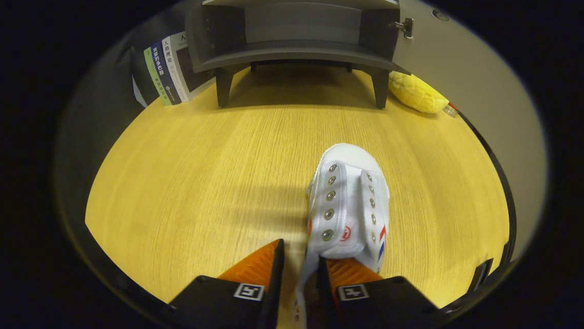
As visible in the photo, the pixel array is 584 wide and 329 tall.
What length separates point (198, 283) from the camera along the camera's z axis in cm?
5.8

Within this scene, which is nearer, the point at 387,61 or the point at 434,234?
the point at 434,234

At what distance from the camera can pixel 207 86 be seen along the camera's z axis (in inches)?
16.16

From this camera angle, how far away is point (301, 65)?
466 mm

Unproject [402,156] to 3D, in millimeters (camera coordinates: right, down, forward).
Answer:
(152, -15, 196)

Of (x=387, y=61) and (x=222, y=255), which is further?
(x=387, y=61)

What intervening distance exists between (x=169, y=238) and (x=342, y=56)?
1.213 ft

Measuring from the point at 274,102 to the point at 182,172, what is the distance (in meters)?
0.217

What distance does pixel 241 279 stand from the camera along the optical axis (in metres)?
0.076

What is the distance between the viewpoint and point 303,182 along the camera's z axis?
0.185 metres

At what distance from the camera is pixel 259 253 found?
11.4 cm

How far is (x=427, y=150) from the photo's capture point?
200 mm

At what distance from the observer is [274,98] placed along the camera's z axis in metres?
0.317

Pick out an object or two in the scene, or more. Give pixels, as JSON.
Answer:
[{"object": "open shoe cabinet", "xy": [299, 41]}, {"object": "white sneaker", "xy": [348, 206]}]

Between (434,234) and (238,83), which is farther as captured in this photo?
(238,83)

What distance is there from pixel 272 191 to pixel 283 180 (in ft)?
0.063

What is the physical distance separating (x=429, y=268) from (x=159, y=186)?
388 mm

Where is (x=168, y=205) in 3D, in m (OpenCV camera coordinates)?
(-0.177, 0.060, 0.185)
